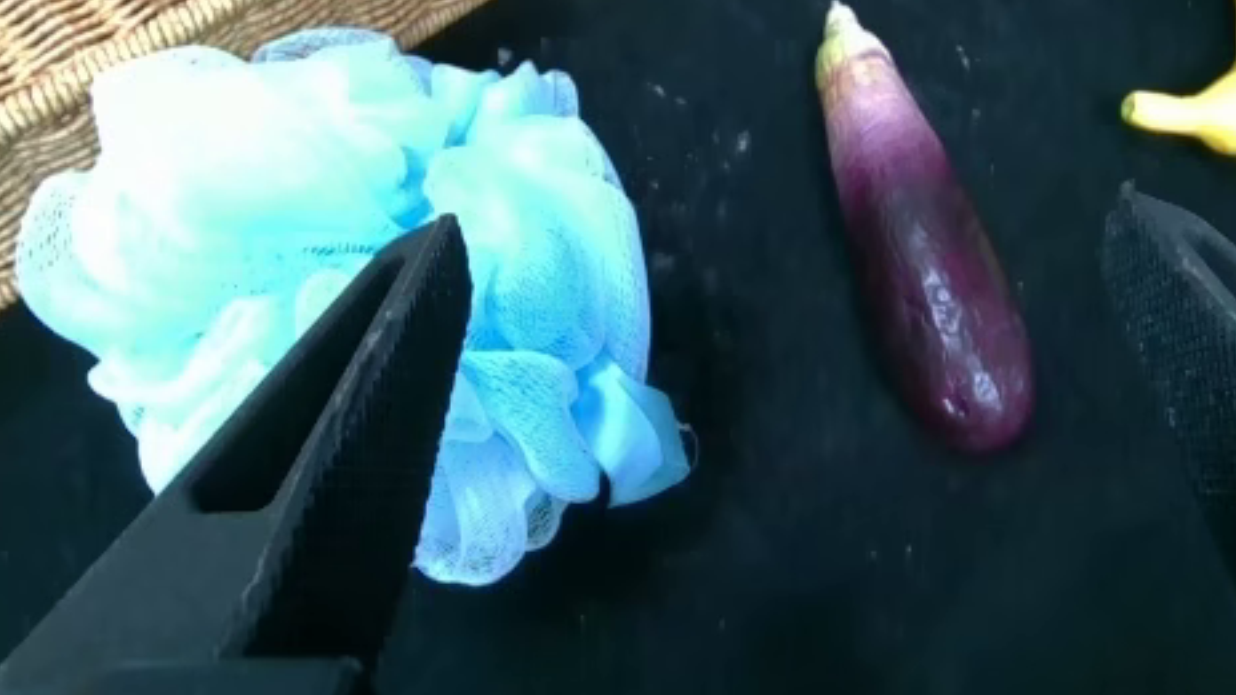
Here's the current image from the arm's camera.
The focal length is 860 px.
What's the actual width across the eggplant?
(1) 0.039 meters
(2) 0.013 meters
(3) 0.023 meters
(1)

